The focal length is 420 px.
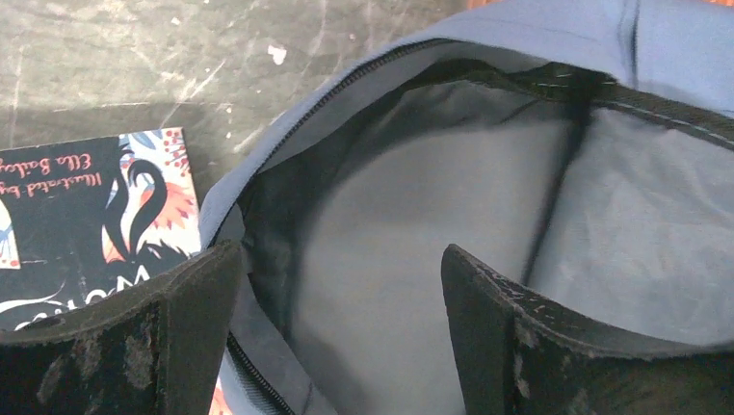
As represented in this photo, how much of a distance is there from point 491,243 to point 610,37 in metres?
0.120

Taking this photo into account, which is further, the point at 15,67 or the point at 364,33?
the point at 364,33

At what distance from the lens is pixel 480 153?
0.740 feet

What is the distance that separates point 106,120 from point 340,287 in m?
0.172

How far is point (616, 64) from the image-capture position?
0.208 metres

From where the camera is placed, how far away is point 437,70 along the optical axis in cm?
20.7

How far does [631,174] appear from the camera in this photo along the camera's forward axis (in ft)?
0.753

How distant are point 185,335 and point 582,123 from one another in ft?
0.751

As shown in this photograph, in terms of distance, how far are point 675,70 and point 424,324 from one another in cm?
18.9

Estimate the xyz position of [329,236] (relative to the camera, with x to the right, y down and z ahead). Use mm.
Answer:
(-19, 15, 218)

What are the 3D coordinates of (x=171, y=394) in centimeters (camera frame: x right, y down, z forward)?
(-4.5, 4.3, 9.4)

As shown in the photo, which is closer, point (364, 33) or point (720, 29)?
point (720, 29)

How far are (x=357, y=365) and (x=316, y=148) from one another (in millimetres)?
125

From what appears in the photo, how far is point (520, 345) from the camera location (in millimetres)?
79

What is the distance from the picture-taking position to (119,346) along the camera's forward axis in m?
0.073

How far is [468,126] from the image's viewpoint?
222 mm

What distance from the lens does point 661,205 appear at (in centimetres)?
22.5

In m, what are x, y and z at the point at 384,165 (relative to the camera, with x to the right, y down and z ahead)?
(0.009, -0.022, 0.216)

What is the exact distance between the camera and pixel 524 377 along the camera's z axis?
0.252 ft

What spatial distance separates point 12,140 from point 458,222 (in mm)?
257

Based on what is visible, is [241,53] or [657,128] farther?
[241,53]
